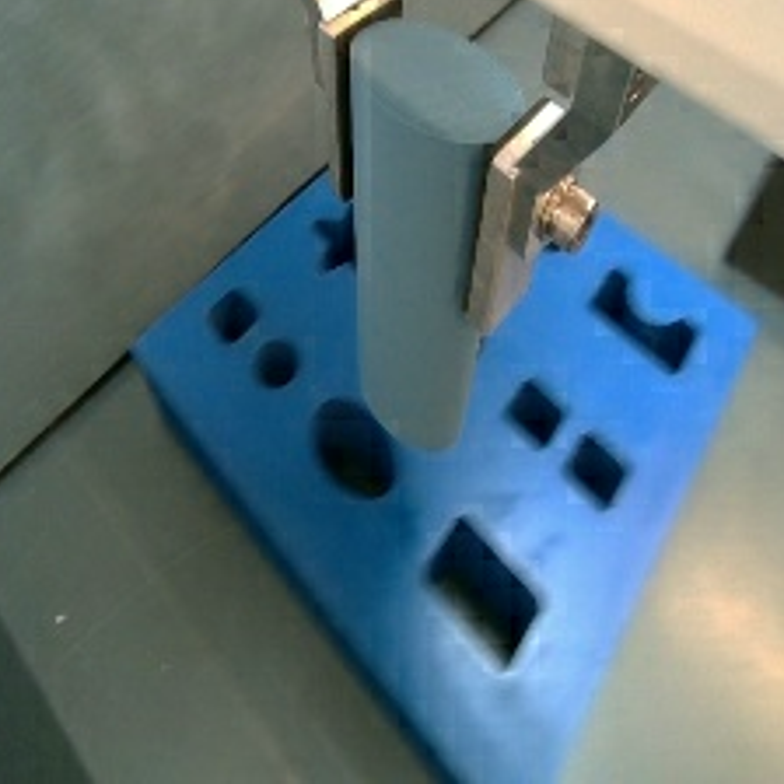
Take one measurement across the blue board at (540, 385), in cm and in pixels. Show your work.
Real size ≈ 23.8 cm
Edge pixels: (304, 593), (675, 268)
Size in pixels = √((675 − 304)² + (593 − 268)²) = 493 px
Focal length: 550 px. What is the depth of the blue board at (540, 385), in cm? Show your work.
Distance from the camera = focal length × real size ÷ size in pixels = 550 × 23.8 ÷ 493 = 26.6 cm
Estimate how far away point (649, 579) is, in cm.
27.7
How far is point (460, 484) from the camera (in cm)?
24.4
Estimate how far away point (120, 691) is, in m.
0.25
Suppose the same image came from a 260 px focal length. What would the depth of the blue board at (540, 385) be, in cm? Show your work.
Distance from the camera = focal length × real size ÷ size in pixels = 260 × 23.8 ÷ 493 = 12.6 cm
